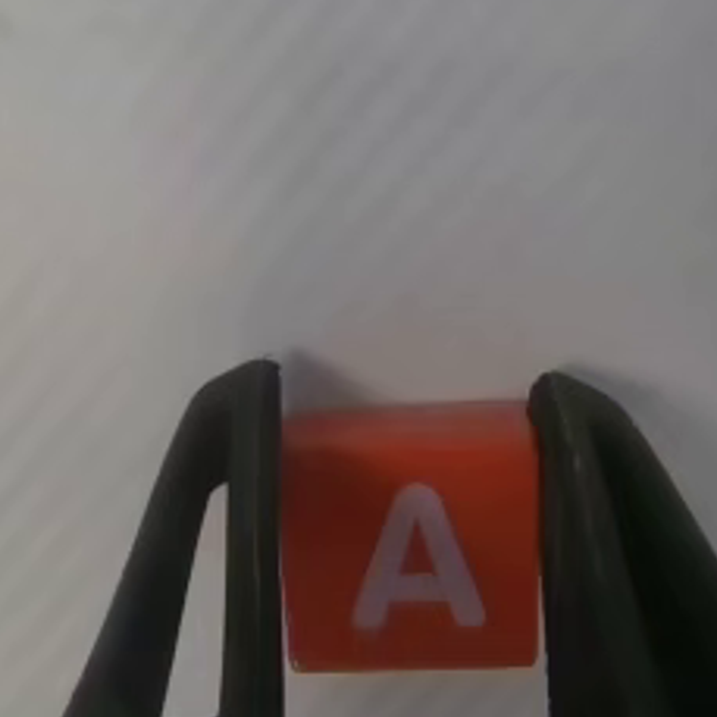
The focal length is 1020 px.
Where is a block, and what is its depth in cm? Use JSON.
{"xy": [411, 540], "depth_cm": 11.8}
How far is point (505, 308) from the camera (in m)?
0.125
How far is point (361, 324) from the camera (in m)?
0.127
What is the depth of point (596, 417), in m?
0.112
